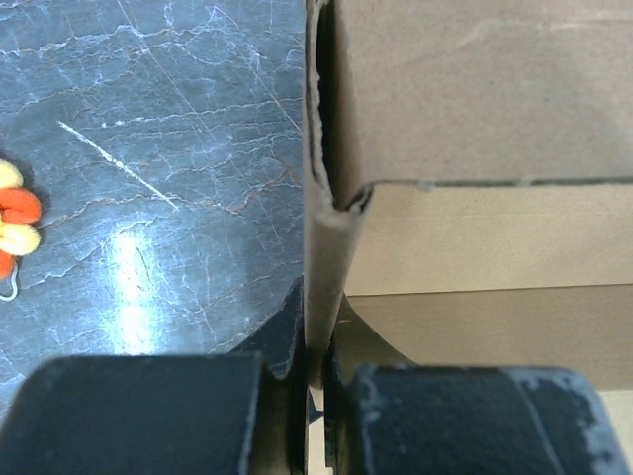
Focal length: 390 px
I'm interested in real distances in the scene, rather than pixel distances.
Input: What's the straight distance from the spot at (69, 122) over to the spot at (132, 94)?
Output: 32 mm
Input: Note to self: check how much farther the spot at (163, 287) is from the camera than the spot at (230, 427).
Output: 168 mm
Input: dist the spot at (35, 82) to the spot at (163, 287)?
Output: 113 mm
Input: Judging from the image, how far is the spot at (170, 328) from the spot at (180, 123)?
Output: 106 mm
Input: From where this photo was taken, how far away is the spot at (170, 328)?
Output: 201 mm
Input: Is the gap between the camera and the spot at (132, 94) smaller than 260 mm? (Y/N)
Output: Y
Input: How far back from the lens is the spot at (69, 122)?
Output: 184 mm
